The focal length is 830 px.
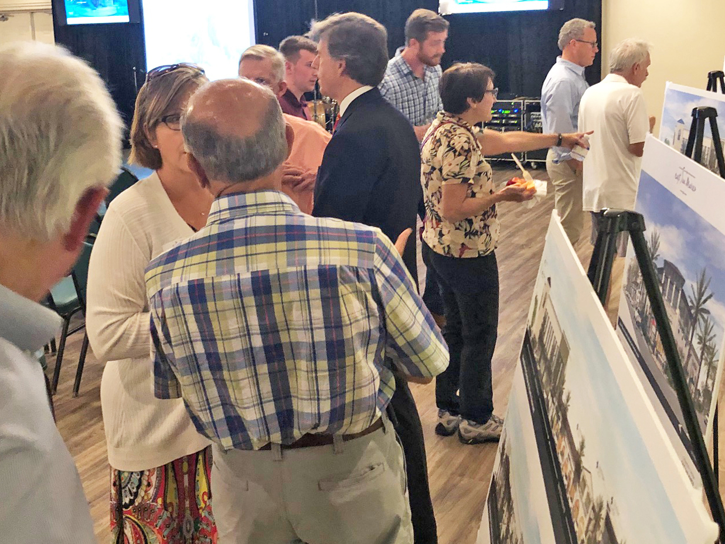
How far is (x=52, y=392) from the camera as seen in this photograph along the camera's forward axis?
390cm

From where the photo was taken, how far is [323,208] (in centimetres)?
239

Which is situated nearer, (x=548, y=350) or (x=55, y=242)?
(x=55, y=242)

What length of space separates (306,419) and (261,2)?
32.4 feet

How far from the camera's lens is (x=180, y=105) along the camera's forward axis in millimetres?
1794

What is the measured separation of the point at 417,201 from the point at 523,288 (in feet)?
8.96

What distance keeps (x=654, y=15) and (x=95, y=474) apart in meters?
7.91

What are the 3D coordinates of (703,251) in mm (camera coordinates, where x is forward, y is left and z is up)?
(1574, -641, 39)

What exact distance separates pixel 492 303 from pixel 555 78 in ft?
8.44

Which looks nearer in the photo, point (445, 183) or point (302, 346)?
point (302, 346)

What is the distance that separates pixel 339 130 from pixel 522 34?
758cm

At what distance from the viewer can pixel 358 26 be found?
8.19 ft

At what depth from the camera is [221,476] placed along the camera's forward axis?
1.73 metres

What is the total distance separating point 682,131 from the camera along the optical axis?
336 centimetres

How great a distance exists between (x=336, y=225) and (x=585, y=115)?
3186mm

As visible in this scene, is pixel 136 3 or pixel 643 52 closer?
pixel 643 52

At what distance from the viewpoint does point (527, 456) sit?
1362 mm

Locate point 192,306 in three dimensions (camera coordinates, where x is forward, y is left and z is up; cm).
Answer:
(149, 31, -6)

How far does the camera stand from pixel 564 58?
5.05 m

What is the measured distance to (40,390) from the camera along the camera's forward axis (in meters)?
0.84

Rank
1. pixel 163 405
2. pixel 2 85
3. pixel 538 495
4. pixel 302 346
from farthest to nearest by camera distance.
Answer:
pixel 163 405 > pixel 302 346 > pixel 538 495 > pixel 2 85

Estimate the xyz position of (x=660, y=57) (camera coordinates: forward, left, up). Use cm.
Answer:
(892, -323, 233)

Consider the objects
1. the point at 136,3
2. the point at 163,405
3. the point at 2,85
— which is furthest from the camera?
the point at 136,3
